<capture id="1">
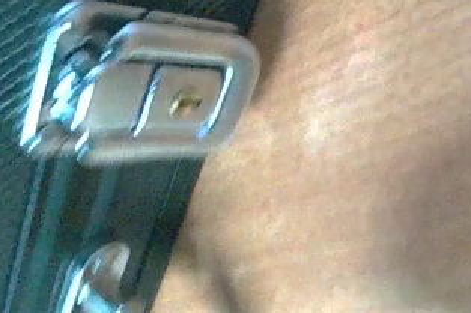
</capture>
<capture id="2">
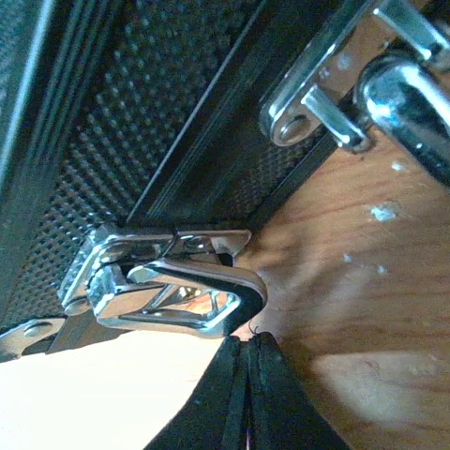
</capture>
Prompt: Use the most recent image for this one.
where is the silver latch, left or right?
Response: left

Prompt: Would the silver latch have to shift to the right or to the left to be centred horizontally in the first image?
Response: right

